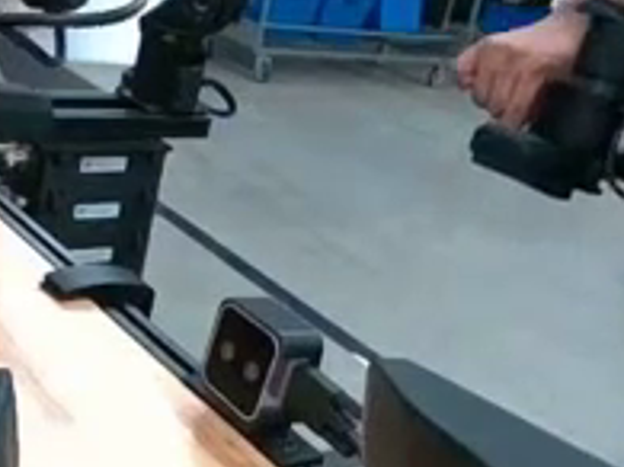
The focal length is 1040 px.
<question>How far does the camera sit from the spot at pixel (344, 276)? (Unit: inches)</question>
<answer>~125.3 in</answer>
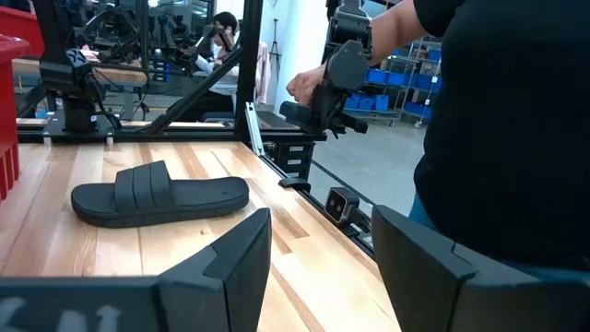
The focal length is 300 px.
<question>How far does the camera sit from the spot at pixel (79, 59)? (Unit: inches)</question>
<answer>~22.4 in</answer>
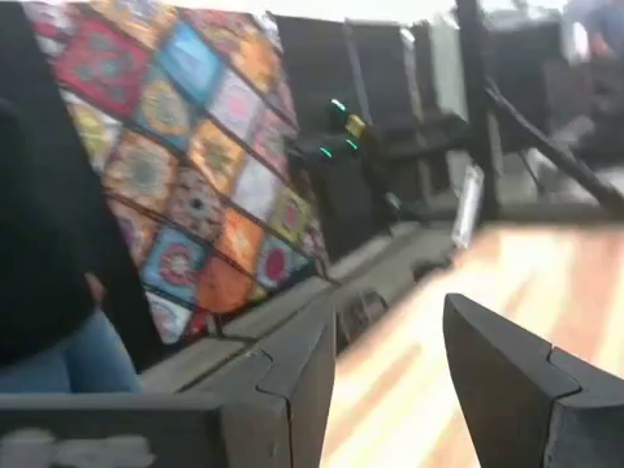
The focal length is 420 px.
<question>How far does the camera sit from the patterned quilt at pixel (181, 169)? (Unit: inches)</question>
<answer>~86.9 in</answer>
